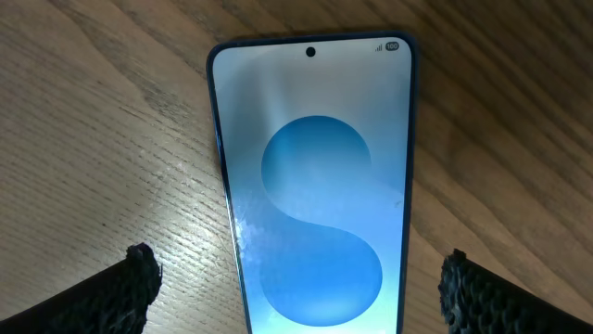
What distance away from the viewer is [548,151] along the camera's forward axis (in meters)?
0.129

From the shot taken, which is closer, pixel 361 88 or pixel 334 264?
pixel 361 88

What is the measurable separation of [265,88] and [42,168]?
10.4 centimetres

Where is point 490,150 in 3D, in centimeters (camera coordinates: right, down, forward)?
(8.3, -0.7, 12.9)

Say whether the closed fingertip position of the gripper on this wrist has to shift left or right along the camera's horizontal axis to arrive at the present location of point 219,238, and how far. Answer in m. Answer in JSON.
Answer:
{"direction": "left", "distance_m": 0.036}

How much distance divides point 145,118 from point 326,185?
0.078 meters

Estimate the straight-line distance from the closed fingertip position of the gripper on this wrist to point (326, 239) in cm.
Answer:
3.8

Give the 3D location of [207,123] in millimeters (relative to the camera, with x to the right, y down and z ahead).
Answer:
(-38, -18, 123)

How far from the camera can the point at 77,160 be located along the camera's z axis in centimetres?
12.7

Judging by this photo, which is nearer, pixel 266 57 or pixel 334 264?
pixel 266 57

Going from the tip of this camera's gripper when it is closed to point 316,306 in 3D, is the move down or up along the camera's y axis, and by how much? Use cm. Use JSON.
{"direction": "down", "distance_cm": 3.2}

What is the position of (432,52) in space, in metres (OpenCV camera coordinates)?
(0.052, -0.045, 0.116)

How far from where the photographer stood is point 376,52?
0.348 ft

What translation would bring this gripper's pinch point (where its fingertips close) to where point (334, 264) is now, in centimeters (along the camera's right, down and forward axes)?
(1.7, 1.0, 3.9)

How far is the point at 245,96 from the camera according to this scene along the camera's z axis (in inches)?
4.40

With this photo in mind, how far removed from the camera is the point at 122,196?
0.436 ft

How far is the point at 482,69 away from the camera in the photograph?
118 millimetres

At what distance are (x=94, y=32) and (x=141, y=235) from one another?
8.6cm

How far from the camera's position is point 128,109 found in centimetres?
12.1

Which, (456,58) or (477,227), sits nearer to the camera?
(456,58)

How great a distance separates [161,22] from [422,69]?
101 mm

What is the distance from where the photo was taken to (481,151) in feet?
0.422

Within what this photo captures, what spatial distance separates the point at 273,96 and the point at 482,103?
85mm

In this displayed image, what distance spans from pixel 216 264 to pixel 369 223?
0.075 m

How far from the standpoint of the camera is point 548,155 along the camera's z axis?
13.0cm
